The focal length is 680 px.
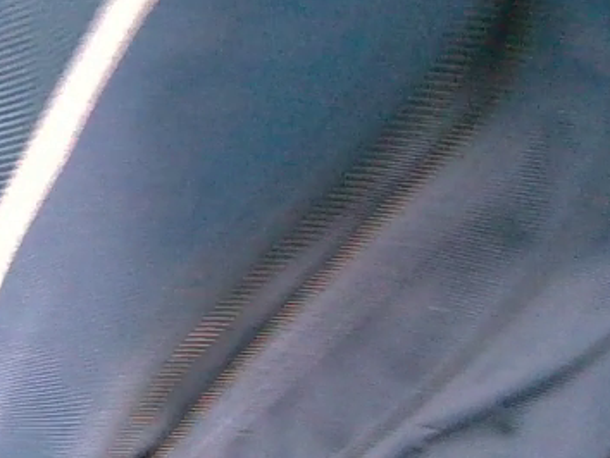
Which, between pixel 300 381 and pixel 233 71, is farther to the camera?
pixel 300 381

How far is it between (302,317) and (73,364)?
0.06 metres

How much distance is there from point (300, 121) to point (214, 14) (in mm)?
28

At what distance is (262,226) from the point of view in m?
0.15

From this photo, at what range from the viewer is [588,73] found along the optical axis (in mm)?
160

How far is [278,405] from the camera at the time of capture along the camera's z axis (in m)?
0.18

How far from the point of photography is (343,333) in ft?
0.56

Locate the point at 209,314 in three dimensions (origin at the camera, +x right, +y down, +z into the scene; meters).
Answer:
(-0.023, 0.020, 0.158)

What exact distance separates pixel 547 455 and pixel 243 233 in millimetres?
113

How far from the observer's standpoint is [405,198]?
15.5 cm

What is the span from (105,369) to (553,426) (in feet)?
0.41

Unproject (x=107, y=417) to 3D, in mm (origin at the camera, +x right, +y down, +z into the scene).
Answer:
(-50, 48, 167)

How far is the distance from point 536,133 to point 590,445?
98 mm

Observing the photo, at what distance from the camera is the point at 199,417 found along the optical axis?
0.579ft

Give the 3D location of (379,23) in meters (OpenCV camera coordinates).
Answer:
(0.015, -0.041, 0.137)

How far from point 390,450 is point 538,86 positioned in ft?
0.35

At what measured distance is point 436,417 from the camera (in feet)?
0.62

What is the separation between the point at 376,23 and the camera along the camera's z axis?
137 millimetres

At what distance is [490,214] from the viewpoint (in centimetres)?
16.1
